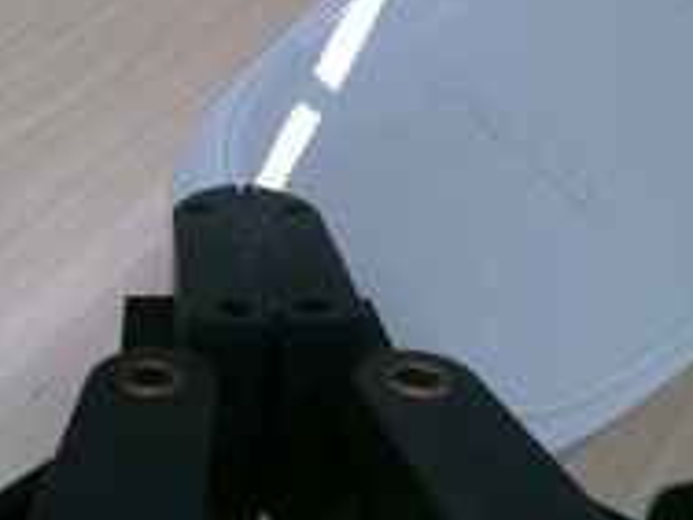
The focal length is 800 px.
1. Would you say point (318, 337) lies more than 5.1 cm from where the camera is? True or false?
True.
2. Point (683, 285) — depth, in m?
0.098 m.
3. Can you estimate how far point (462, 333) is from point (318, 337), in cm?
2.2 cm.
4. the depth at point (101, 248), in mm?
244 mm.
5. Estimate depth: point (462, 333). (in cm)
9.7 cm.
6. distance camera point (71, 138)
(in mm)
265 mm.
